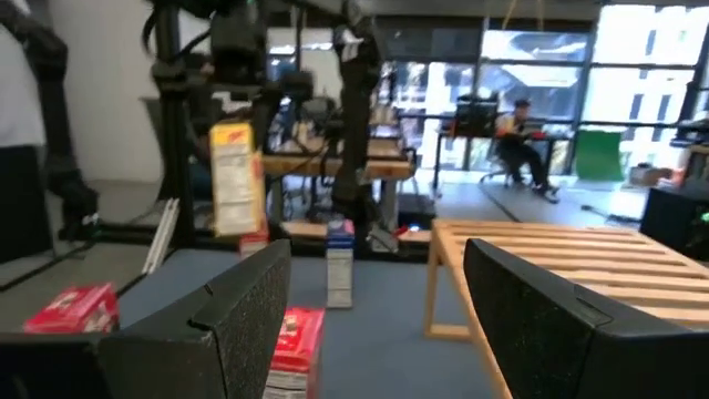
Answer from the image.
- tool tip to the blue box at pixel <340, 263>, distance please
- 17.0 inches.
